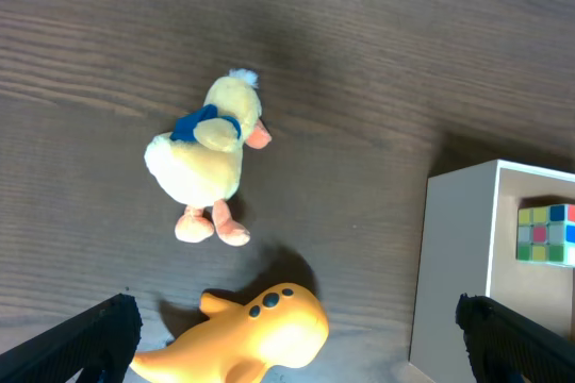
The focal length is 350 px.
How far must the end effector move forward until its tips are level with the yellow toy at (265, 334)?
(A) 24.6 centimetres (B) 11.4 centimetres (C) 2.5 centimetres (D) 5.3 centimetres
(B)

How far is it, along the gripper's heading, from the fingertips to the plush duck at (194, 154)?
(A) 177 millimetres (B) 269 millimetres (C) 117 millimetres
(A)

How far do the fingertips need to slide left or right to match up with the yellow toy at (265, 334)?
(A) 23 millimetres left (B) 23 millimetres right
(A)

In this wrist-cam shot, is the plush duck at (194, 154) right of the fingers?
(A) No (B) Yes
(A)

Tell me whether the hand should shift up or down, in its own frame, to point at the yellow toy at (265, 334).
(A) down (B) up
(A)

